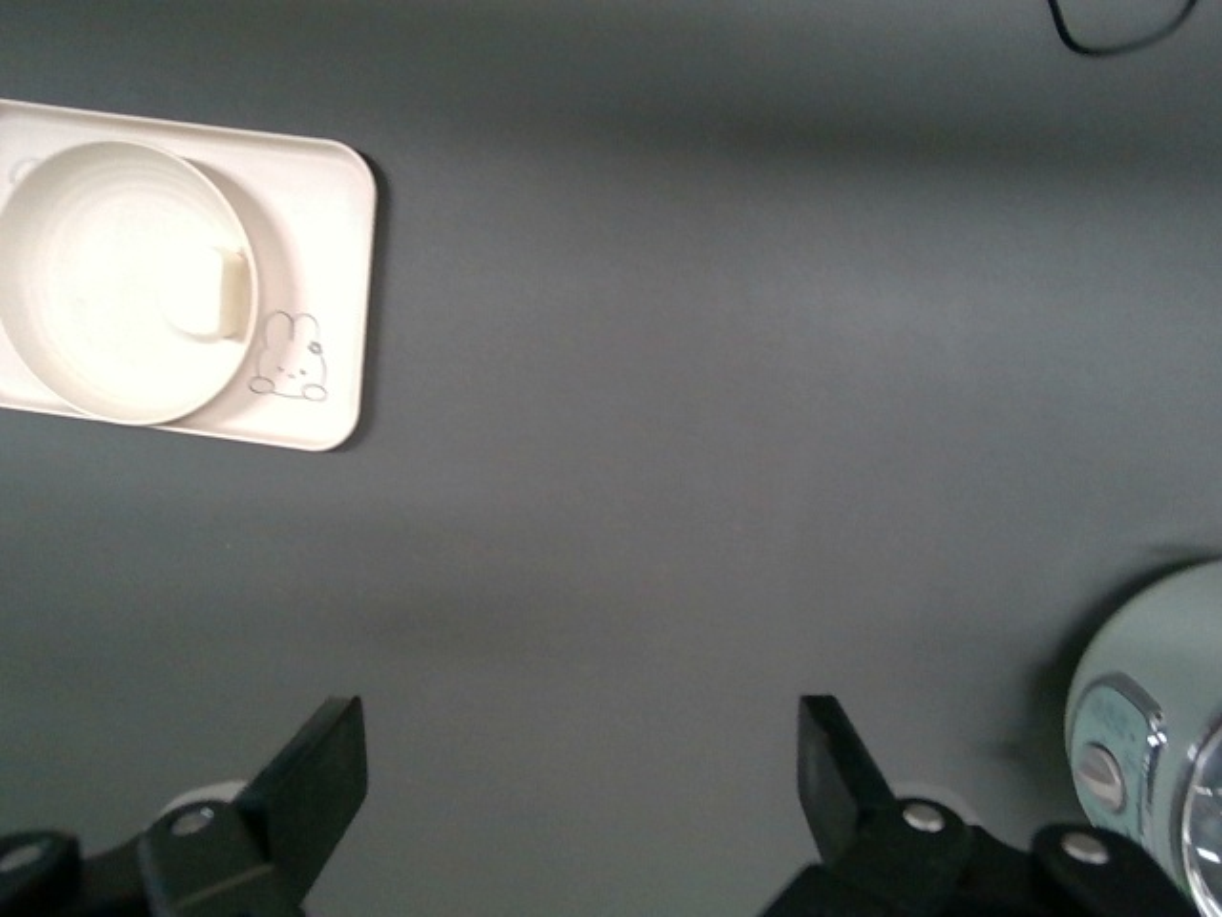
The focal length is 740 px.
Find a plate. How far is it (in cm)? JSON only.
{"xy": [128, 285], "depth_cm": 54.6}
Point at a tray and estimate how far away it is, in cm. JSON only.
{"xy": [302, 191], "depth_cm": 52.7}
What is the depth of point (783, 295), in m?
0.522
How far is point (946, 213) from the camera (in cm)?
50.7
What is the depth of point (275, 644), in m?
0.586
